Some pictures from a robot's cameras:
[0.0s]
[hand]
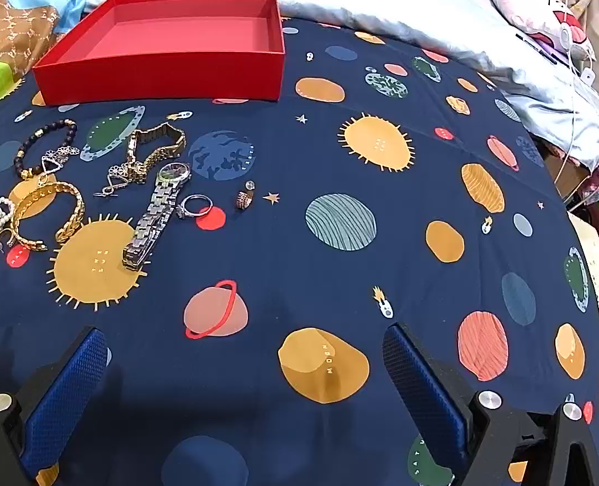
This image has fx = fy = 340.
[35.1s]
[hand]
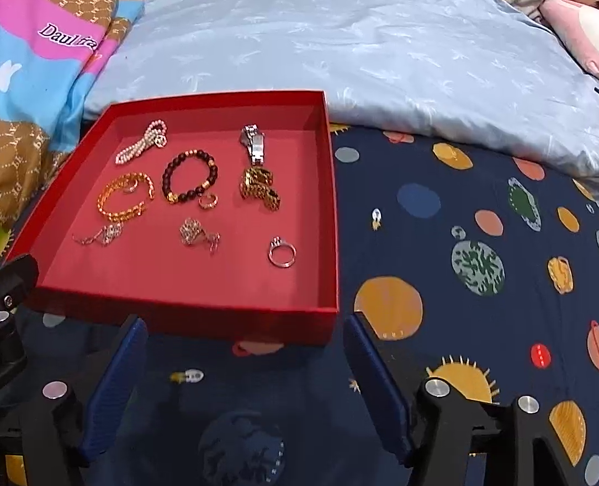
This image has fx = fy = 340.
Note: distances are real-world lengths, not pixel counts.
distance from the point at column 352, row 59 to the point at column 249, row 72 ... 14.0 cm
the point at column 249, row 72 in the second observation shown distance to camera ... 37.6 cm
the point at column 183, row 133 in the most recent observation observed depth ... 35.7 cm
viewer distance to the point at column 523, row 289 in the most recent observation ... 23.9 cm
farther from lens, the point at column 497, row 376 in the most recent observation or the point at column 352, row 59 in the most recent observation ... the point at column 352, row 59 in the most recent observation
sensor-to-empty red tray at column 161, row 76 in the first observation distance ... 25.8 cm
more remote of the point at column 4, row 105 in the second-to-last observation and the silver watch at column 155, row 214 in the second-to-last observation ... the point at column 4, row 105 in the second-to-last observation
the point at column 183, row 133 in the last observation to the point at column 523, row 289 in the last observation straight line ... 37.8 cm
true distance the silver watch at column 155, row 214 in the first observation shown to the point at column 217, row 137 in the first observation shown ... 9.0 cm
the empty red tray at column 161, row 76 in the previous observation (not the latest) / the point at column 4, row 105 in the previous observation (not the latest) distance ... 21.4 cm
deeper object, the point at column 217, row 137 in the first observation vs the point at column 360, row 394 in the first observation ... the point at column 217, row 137 in the first observation
